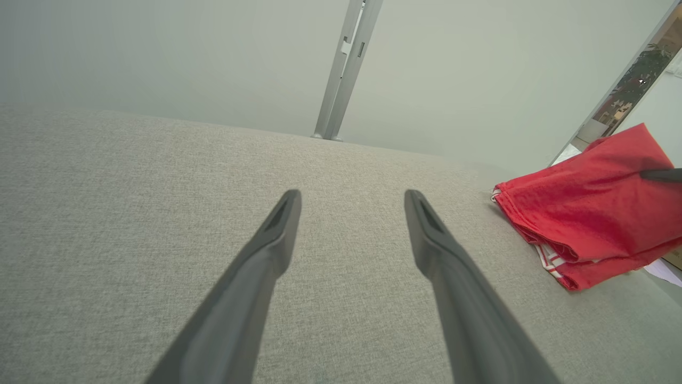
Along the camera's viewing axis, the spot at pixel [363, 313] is 19.6cm out.
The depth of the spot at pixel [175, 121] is 35.2cm.
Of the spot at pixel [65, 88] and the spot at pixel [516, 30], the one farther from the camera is the spot at pixel [516, 30].
